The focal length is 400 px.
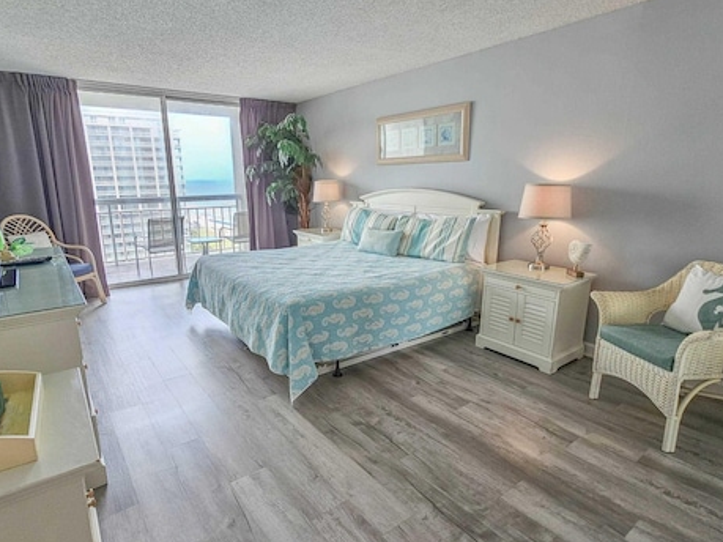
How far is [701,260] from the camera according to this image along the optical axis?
2.50m

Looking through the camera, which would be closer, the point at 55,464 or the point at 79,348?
the point at 55,464

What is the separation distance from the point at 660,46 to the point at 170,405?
12.1 feet

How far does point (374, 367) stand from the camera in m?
2.86

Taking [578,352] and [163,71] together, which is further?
[163,71]

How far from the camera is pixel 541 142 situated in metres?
3.14

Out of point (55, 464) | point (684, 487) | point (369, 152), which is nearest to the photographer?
point (55, 464)

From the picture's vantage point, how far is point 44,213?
3973 mm

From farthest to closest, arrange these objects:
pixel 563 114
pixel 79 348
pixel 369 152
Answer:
1. pixel 369 152
2. pixel 563 114
3. pixel 79 348

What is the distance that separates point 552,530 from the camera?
62.8 inches

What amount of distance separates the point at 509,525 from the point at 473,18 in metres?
2.90

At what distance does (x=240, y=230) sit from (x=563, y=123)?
448 centimetres

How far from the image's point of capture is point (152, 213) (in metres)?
5.28

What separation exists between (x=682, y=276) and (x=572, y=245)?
2.00 feet

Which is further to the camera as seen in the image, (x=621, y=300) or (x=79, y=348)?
(x=621, y=300)

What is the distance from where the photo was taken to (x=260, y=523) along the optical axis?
1.56 meters

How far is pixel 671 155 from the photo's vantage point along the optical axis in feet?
8.38

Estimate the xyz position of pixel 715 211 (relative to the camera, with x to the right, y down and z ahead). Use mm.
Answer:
(2053, -351, 2448)

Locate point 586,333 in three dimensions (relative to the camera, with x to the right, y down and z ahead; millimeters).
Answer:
(1654, 456, 3075)

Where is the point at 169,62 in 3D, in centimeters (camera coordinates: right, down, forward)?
(-174, -187, 338)

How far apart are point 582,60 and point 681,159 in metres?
0.94

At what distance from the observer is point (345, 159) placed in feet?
16.3

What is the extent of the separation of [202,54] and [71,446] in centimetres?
324
